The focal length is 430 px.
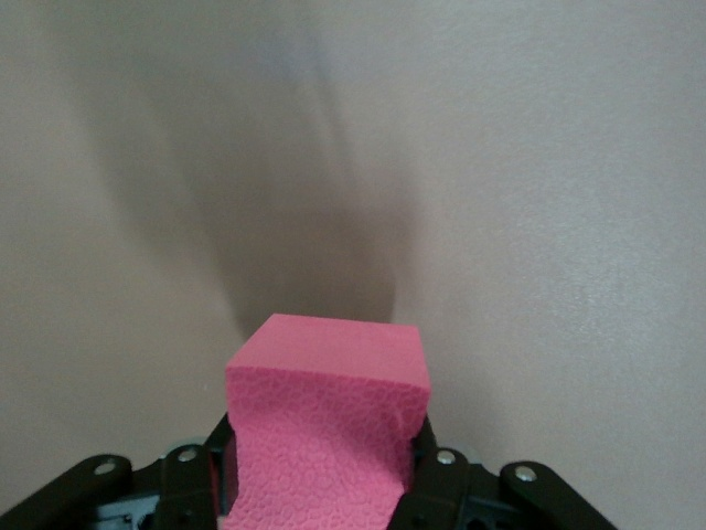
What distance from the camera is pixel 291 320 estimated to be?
168 mm

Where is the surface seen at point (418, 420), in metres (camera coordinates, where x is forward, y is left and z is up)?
(0.123, -0.018, -0.043)

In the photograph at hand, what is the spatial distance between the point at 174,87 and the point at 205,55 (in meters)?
0.021

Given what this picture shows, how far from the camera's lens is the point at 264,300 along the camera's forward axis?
0.215 m

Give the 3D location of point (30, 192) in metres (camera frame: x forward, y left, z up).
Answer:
(0.220, 0.169, 0.040)

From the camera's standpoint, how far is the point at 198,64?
0.609 feet

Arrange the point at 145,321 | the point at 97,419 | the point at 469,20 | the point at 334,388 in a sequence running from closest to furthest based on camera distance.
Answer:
the point at 334,388, the point at 469,20, the point at 145,321, the point at 97,419

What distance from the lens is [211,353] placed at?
0.230 metres

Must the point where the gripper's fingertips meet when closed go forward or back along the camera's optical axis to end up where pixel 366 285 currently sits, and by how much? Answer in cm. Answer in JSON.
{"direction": "forward", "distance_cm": 3.9}

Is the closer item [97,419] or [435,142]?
[435,142]

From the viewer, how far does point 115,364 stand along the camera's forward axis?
0.800 feet

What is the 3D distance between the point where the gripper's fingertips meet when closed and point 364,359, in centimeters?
4.7

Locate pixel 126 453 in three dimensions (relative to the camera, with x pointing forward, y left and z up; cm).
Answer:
(26.3, 14.3, -11.4)

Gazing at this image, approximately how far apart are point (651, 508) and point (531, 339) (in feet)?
0.361

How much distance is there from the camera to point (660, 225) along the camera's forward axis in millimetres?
173

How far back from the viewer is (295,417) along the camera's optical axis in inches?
4.82

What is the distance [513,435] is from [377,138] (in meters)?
0.158

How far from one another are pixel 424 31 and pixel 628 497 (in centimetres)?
23.8

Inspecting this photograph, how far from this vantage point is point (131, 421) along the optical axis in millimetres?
255

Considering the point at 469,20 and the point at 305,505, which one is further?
the point at 469,20

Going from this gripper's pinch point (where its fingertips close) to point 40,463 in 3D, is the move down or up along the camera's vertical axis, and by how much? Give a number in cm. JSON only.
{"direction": "down", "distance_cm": 6.5}

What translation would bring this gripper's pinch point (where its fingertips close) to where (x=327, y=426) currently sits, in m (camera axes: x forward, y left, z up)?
(-0.042, -0.002, 0.017)

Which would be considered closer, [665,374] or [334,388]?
[334,388]

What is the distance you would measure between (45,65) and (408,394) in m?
0.220

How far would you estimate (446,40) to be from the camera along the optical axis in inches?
6.55

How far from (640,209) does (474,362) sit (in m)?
0.096

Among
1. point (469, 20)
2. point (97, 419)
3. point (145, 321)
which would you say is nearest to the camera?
point (469, 20)
